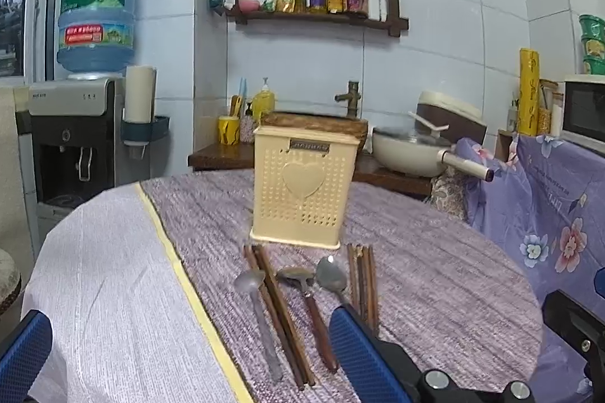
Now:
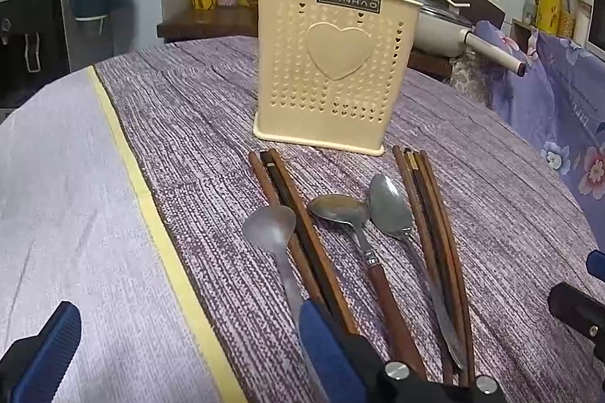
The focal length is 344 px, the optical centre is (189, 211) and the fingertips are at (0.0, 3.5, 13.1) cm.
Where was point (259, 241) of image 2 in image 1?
[242, 287]
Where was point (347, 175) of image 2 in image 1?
[307, 260]
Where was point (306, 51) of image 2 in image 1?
[282, 181]
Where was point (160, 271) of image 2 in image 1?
[183, 296]
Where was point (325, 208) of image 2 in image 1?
[285, 272]
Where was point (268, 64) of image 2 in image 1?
[259, 190]
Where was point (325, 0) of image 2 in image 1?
[294, 147]
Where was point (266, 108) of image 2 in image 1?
[258, 218]
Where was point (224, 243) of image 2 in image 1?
[222, 287]
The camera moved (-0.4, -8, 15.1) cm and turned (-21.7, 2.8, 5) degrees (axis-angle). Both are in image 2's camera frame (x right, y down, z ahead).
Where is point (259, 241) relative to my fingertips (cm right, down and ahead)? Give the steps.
Match in image 1: (242, 287)
Lens distortion: small
Without the rotation = (242, 287) rotated by (21.7, -2.8, -5) degrees = (225, 151)
Shift in y = 151 - 241 = -90 px
Pixels from centre = 151 - 211 = -60 px
Depth = (focal length × move down - pixels from centre × move ahead) / shift = (344 × (-8) - (-60) × 15.1) / (-90) = (-2752 - (-906)) / (-90) = -1846 / (-90) = 20.5 cm
Right of the camera = (x - centre x) × depth / focal length = (259 - 189) × 20.5 / 344 = 4.2 cm
Down from the camera = (y - centre y) × depth / focal length = (241 - 211) × 20.5 / 344 = 1.8 cm
From the fingertips = (right, down, depth) - fingertips = (4.2, 1.8, 20.5) - (0.0, 3.5, 13.1) = (4.2, -1.7, 7.4) cm
Between the fingers? no
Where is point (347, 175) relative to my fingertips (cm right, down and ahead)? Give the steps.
Match in image 1: (307, 260)
Lens distortion: too large to triangulate
Estimated depth ≈ 26.9 cm
Right of the camera ≈ 13.4 cm
Down from the camera ≈ -3.1 cm
From the fingertips = (right, down, depth) - fingertips = (13.4, -3.1, 26.9) - (0.0, 3.5, 13.1) = (13.4, -6.6, 13.8) cm
Between the fingers? no
